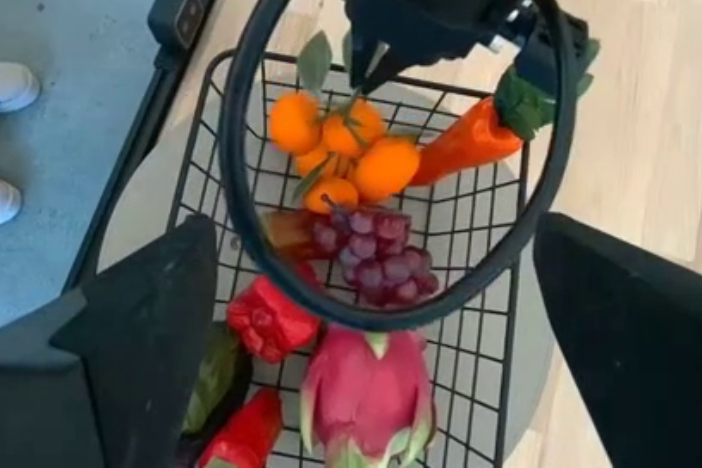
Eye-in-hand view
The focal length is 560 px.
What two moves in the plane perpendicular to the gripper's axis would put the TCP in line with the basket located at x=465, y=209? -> Right 0.13 m and down 0.15 m.
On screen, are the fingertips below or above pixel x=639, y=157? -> Below.
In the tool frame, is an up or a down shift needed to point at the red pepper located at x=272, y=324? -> Down.
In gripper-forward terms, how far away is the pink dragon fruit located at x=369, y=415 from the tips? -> Around 0.17 m.
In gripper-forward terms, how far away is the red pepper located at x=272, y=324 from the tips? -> Around 0.23 m.
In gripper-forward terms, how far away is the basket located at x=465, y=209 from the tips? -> Around 0.34 m.
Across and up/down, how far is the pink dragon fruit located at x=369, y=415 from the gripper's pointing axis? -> Right 0.03 m and down 0.21 m.
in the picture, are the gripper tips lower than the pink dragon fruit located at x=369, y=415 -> No.
